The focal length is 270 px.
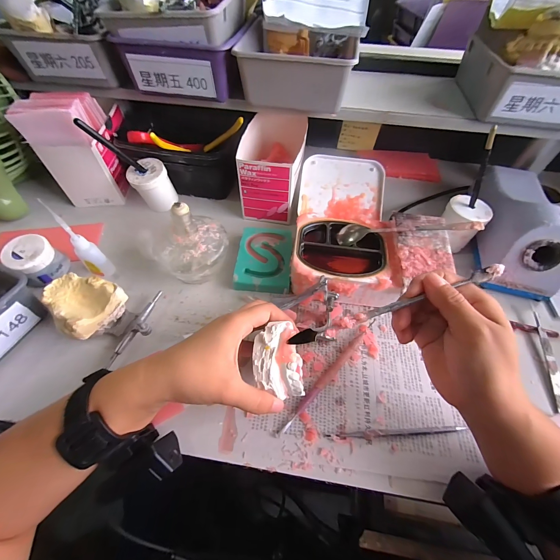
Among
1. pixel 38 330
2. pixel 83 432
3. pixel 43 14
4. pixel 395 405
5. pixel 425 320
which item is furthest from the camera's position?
pixel 43 14

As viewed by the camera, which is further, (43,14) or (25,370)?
(43,14)

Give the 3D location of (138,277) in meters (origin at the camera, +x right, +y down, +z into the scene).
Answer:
(-0.199, -0.003, 0.377)

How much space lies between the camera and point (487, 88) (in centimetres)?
35.3

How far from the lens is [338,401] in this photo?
28.6cm

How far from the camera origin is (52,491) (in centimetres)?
21.6

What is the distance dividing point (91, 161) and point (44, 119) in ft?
0.220

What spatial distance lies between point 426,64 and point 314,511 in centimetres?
79.9

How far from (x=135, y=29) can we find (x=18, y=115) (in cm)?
18.2

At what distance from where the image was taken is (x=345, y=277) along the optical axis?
12.38 inches

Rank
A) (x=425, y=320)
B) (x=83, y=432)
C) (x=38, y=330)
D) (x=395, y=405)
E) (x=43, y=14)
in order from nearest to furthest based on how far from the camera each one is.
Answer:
(x=83, y=432)
(x=425, y=320)
(x=395, y=405)
(x=38, y=330)
(x=43, y=14)

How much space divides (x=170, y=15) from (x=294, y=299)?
365 mm

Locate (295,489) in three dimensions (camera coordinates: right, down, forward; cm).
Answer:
(2.8, 36.5, 46.5)

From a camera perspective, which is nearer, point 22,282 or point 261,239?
point 22,282

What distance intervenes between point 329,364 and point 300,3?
483 millimetres

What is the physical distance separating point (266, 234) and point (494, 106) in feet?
1.125

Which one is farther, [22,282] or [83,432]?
[22,282]

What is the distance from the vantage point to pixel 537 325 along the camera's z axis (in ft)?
1.103

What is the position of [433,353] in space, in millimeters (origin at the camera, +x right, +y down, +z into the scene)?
(139, 67, 241)

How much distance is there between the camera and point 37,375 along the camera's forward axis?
30.4 centimetres

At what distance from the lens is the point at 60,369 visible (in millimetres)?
310

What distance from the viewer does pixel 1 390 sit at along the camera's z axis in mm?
291

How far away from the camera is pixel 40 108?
339 millimetres
